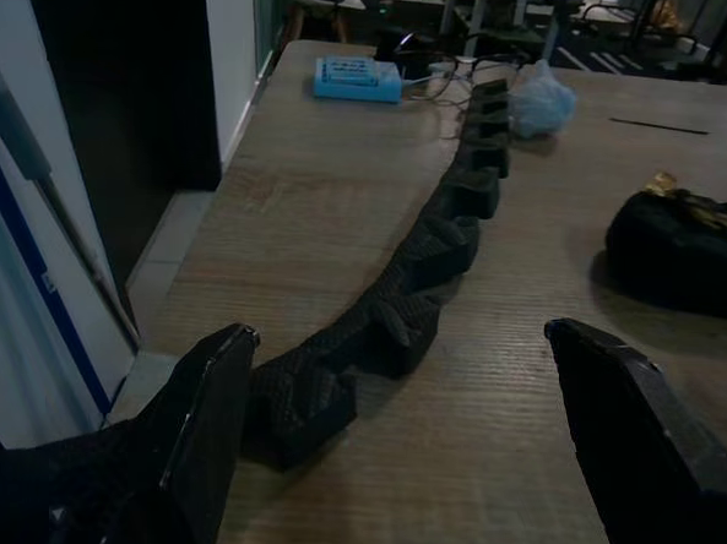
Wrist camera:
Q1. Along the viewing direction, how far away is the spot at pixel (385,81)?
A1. 0.425 metres

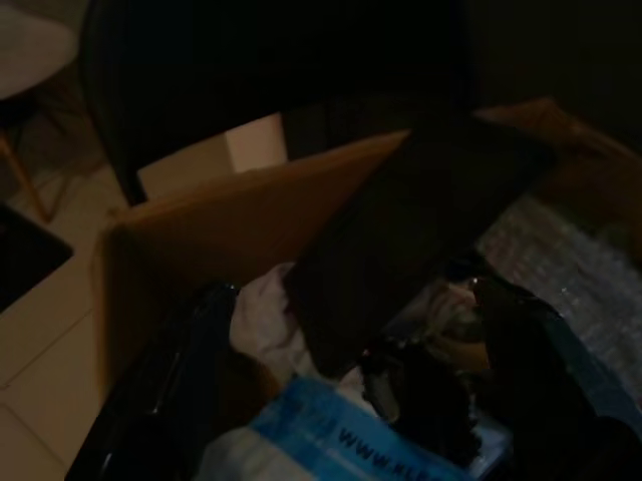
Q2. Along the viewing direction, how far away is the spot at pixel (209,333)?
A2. 0.087 metres

